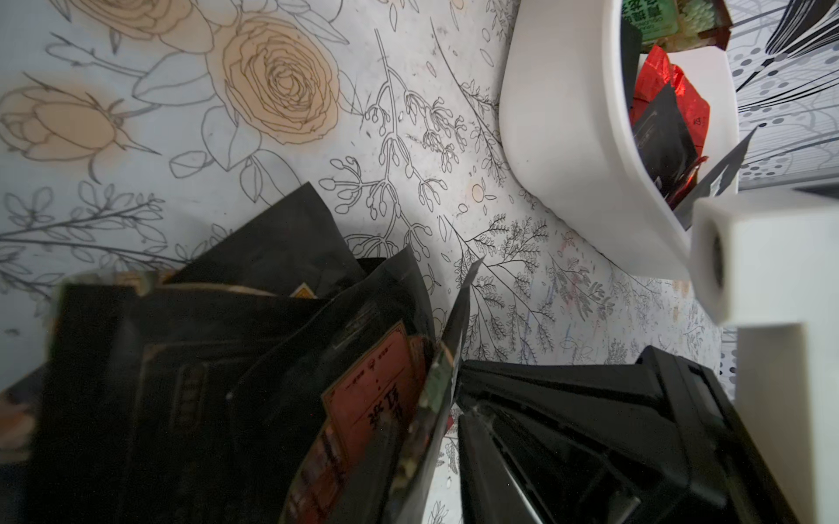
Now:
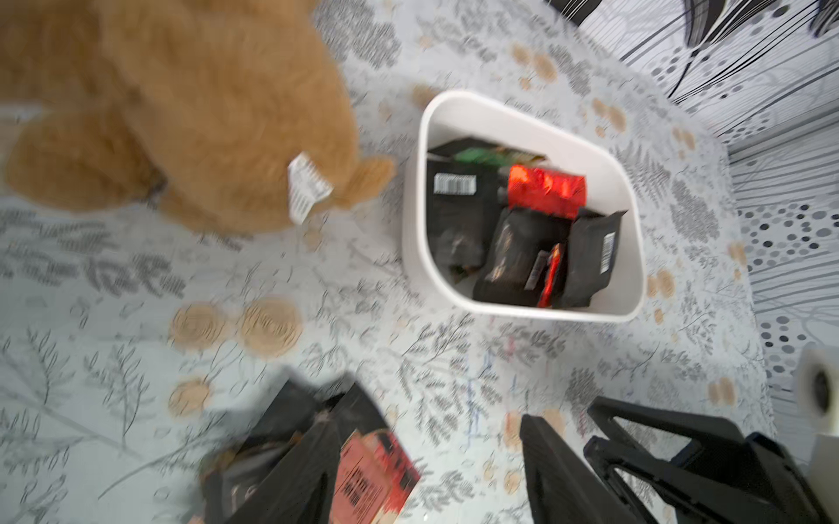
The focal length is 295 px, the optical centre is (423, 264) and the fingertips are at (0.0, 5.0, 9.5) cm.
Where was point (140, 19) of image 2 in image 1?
out of view
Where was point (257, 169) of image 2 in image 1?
out of view
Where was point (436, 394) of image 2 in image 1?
[492, 315]
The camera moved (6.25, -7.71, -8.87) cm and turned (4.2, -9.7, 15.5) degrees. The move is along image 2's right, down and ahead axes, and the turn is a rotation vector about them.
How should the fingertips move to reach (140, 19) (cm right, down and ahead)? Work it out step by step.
Same point in image 1: out of view, so can't triangulate
Depth by eye ≈ 9.1 cm
Right of the camera ≈ -8.8 cm
Down from the camera ≈ -7.1 cm
From the fingertips = (right, down, depth) − fingertips = (-8.8, -7.1, 9.1) − (0.0, 5.0, 9.5) = (-8.8, -12.1, -0.4) cm
Would closing now pinch that exact spot? no
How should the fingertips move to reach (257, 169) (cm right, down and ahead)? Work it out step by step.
Same point in image 1: out of view, so can't triangulate
Depth by eye ≈ 13.0 cm
Right of the camera ≈ -7.3 cm
Down from the camera ≈ -3.9 cm
From the fingertips = (right, down, depth) − fingertips = (-7.3, -3.9, 13.0) − (0.0, 5.0, 9.5) = (-7.3, -8.9, 3.5) cm
Would closing now pinch that exact spot? no
